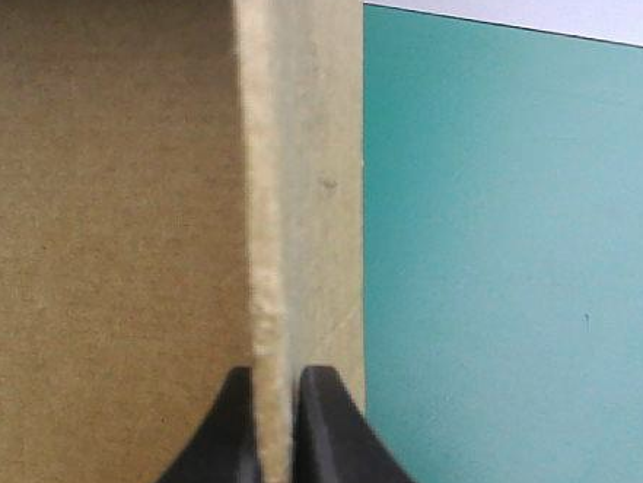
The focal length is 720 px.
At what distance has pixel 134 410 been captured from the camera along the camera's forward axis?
20.0cm

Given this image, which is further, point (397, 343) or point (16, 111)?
point (397, 343)

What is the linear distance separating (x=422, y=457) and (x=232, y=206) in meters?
0.297

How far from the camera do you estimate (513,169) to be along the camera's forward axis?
51.0 centimetres

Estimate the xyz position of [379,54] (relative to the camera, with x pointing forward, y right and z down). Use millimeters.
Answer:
(585, 47, -151)

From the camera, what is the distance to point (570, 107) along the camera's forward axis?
52.4 cm

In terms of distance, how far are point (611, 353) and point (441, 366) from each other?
0.323 feet

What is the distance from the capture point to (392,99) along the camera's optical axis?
560mm

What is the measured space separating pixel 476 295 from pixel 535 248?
5.0cm

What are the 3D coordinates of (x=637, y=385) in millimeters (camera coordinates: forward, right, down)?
(431, 181, 83)

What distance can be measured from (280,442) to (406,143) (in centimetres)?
45.8

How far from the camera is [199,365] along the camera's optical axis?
194 millimetres

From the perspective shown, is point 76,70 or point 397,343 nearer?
point 76,70

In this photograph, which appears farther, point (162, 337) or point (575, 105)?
point (575, 105)

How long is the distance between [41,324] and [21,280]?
0.54 inches

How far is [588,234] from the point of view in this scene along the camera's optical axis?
47.8 centimetres

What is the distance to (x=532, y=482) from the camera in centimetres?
41.8

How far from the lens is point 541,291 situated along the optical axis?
467 mm

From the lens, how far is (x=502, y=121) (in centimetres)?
53.0

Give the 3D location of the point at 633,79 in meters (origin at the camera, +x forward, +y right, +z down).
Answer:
(0.526, 0.219, -0.115)

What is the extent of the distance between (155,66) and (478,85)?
40.8 centimetres
